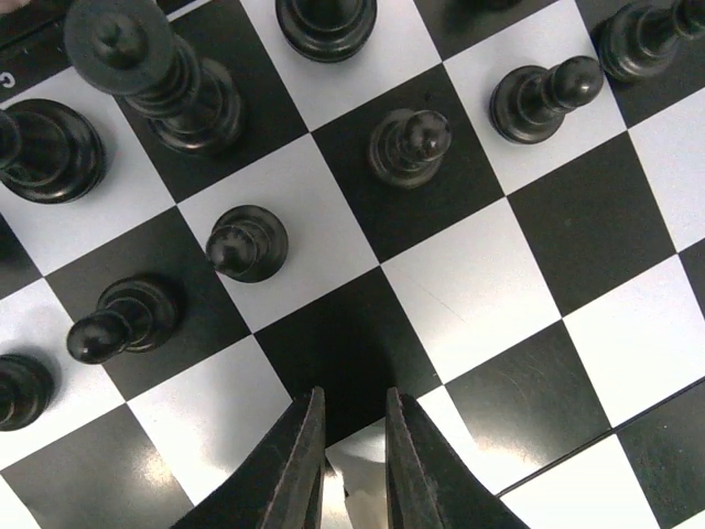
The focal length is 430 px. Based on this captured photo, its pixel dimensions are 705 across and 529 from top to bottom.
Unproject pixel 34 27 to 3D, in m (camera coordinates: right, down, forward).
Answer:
(-0.062, -0.047, 0.084)

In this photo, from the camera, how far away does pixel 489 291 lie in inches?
3.83

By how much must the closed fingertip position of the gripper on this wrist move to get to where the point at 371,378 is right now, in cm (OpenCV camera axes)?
(0.3, -0.8, 0.2)

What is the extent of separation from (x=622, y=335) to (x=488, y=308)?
3.4 cm

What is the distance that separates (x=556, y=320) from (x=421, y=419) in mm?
45

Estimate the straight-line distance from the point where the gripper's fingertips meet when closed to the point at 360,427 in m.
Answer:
0.004

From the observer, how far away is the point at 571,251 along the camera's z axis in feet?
0.321

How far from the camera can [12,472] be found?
9.3cm

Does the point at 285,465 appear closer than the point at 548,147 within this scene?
Yes

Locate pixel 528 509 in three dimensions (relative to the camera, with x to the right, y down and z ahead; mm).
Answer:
(43, 59, 105)

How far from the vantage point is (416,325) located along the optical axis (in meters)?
0.097

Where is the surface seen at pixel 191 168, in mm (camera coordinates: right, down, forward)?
(-34, -20, 89)

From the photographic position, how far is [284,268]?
9.3 centimetres

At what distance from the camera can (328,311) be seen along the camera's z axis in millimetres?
95

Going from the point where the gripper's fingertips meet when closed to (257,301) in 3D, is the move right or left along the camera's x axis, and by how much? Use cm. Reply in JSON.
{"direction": "left", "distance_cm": 2.1}

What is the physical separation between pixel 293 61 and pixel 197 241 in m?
0.042

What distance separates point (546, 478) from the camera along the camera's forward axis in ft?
0.341

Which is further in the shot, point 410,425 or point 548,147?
point 548,147

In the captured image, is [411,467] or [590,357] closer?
[411,467]

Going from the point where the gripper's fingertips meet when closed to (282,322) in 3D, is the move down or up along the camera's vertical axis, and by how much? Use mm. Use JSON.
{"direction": "up", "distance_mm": 21}

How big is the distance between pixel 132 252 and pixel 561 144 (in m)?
0.095

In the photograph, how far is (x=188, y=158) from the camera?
8.8 cm

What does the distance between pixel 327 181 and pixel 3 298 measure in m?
0.072

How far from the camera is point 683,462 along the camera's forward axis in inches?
4.20
